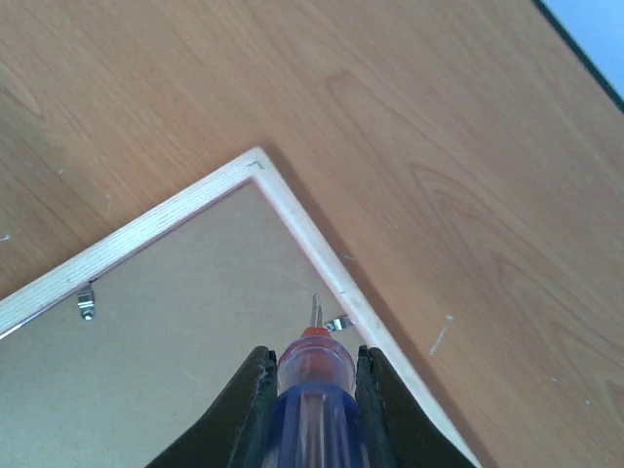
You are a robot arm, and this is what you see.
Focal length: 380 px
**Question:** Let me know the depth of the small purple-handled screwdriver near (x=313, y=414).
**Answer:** 7.6 cm

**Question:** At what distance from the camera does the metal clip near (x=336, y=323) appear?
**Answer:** 25.9 cm

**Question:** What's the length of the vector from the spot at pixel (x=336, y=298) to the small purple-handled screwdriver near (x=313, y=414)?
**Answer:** 18.6 cm

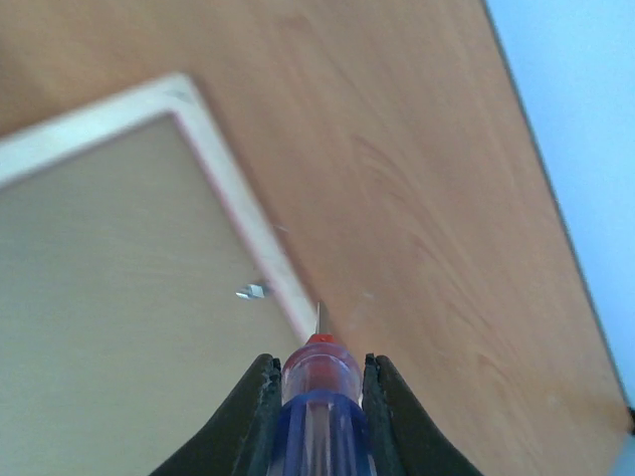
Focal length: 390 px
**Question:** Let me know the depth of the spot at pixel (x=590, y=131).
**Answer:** 38.8 cm

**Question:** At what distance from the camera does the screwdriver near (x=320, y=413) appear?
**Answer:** 8.0 cm

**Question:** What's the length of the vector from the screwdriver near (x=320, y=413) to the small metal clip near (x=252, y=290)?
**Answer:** 17.0 cm

